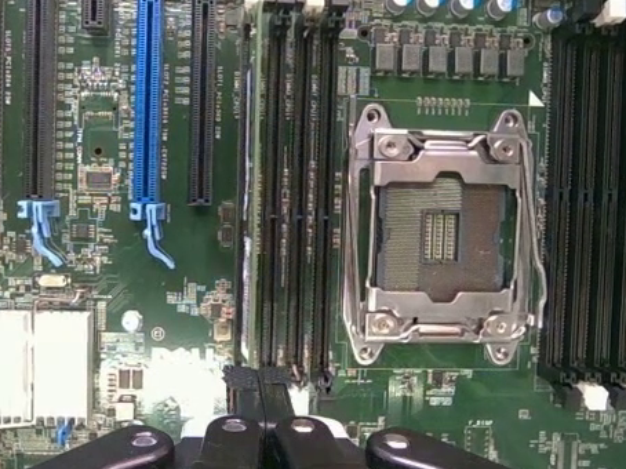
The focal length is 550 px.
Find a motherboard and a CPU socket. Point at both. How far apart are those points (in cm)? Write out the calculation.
Motherboard: pixel (323, 130), depth: about 21.3 cm
CPU socket: pixel (439, 217), depth: about 21.5 cm
Gap across the image: about 5.8 cm
Depth gap = 21.5 - 21.3 = 0.2 cm
Distance = sqrt(gap across the image^2 + depth gap^2) = sqrt(5.8^2 + 0.2^2) = 5.8 cm
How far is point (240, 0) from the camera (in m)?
0.212
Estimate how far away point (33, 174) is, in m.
0.202
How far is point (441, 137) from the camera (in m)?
0.213
